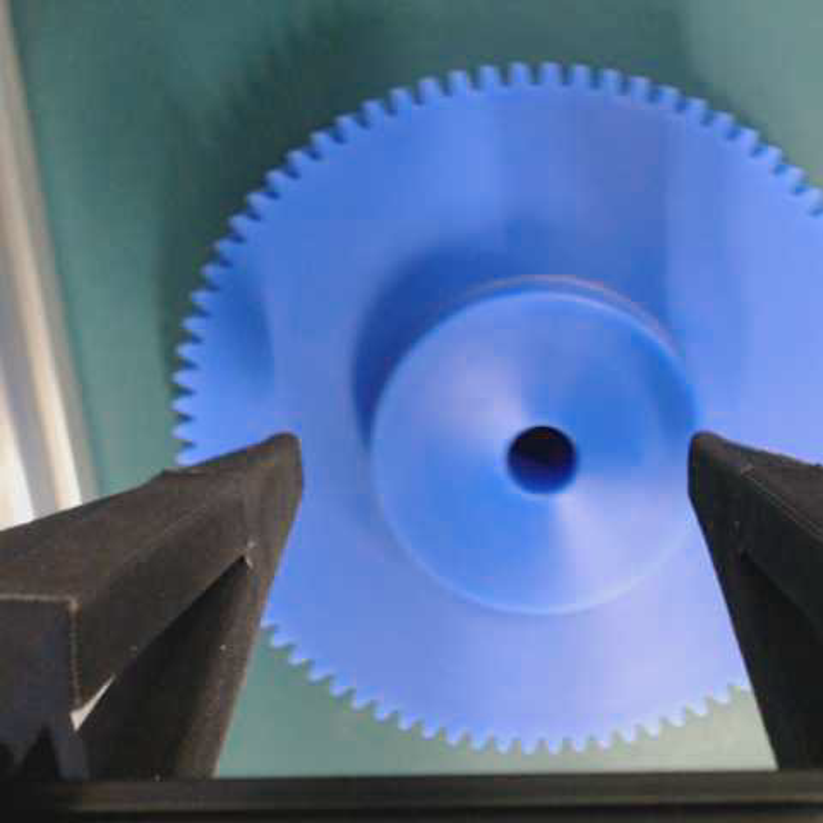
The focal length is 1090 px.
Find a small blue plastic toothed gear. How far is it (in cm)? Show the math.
Position in the image: (535, 412)
Edge pixels: (332, 686), (716, 114)
Apparent size = √((716 − 332)² + (686 − 114)²) = 689 px
Actual size ≈ 12.5 cm
Depth = focal length × actual size / apparent size = 1090 × 12.5 / 689 = 19.8 cm
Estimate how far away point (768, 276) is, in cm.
18.5
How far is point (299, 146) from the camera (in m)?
0.186
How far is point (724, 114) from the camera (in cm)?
17.9
